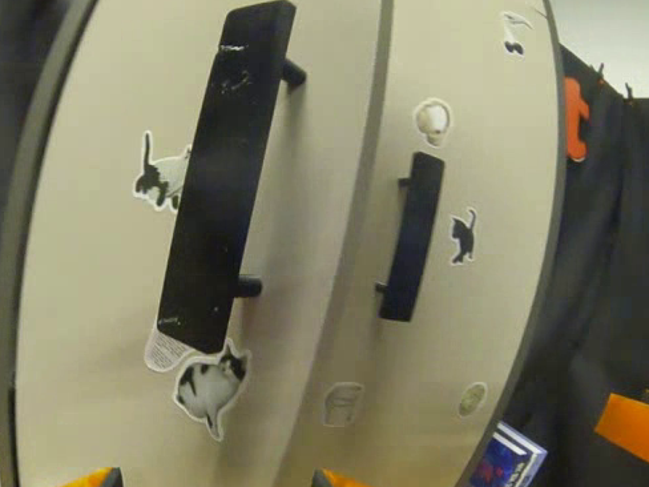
* **3D distance between point column 552, row 389 and point column 573, row 322:** 146 mm
* **measured depth of point column 568, row 462:** 600 mm
* **point column 564, row 349 depth value:** 701 mm
* **depth to point column 569, row 361:** 697 mm
